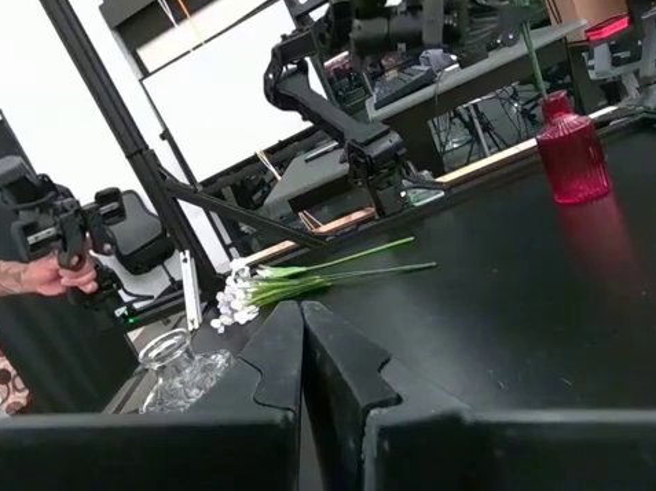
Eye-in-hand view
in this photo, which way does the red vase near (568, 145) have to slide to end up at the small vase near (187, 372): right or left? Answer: Left.
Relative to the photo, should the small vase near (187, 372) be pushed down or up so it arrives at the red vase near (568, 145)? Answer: Up.
